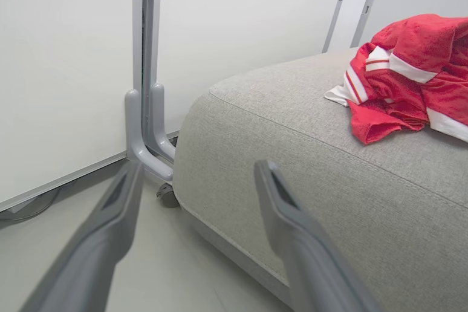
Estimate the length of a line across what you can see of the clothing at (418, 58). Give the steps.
True size: about 13.9 cm
Edges: (415, 130), (420, 15)
Apparent size = sqrt((420 - 415)^2 + (130 - 15)^2) = 115 px
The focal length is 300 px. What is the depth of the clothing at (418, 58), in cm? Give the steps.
Distance from the camera = focal length * true size / apparent size = 300 * 13.9 / 115 = 36.3 cm
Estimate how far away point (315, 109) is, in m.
0.405
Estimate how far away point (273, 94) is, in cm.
44.7
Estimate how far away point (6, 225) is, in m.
0.614
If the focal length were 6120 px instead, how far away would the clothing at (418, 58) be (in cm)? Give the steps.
Distance from the camera = focal length * true size / apparent size = 6120 * 13.9 / 115 = 739.7 cm
